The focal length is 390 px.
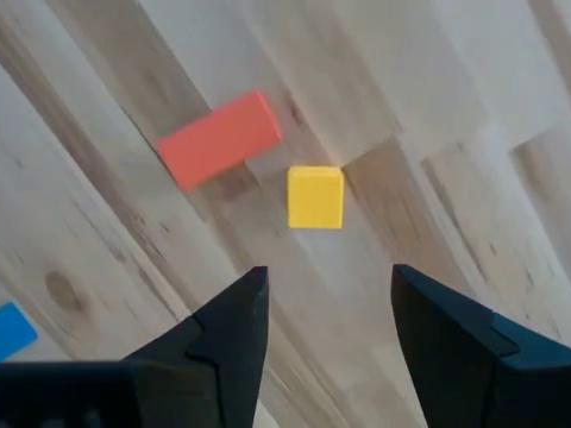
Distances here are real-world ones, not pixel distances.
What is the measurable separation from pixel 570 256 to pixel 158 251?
263mm

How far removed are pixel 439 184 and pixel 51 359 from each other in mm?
290

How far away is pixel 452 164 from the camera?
22.7cm

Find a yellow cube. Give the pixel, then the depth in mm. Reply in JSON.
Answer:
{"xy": [315, 195], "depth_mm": 207}

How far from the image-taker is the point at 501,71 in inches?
8.38

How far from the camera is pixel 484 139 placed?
22.3 cm

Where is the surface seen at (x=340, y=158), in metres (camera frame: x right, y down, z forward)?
(0.033, -0.033, 0.230)

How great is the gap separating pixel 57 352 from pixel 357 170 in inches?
9.56

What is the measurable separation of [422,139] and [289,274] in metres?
0.117

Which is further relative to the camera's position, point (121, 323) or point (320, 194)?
point (121, 323)

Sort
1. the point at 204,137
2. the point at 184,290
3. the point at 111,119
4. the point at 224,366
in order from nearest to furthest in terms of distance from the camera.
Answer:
the point at 224,366, the point at 204,137, the point at 111,119, the point at 184,290

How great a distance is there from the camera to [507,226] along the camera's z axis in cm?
23.5

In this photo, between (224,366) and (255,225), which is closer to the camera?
(224,366)

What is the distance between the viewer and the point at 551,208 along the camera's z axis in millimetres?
231

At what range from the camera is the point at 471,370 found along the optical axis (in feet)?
0.210

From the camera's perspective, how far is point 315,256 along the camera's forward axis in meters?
0.247

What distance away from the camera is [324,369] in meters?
0.268

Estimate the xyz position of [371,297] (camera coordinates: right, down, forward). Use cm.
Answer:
(5.7, 5.5, 25.2)
